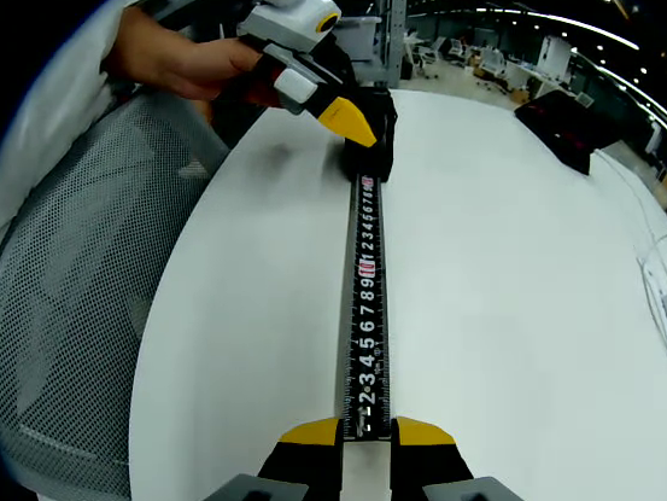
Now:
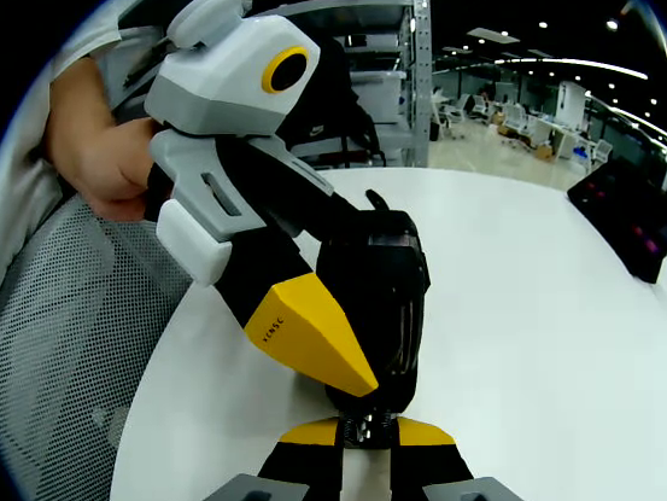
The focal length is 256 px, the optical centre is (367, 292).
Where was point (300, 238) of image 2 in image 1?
[309, 127]
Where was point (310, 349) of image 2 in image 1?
[351, 119]
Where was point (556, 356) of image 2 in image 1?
[487, 180]
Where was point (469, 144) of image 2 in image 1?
[443, 83]
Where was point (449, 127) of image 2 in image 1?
[422, 67]
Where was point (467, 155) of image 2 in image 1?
[440, 93]
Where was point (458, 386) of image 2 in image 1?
[421, 181]
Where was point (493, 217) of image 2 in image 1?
[446, 118]
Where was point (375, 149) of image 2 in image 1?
[352, 81]
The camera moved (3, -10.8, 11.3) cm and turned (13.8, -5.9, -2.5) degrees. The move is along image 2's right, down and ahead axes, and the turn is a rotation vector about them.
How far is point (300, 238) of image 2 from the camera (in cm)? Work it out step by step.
Same point in image 1: (309, 127)
Lens distortion: too large to triangulate
Estimated depth ≈ 26.1 cm
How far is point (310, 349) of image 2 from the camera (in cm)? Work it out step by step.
Same point in image 1: (351, 119)
Lens distortion: too large to triangulate
Estimated depth ≈ 7.9 cm
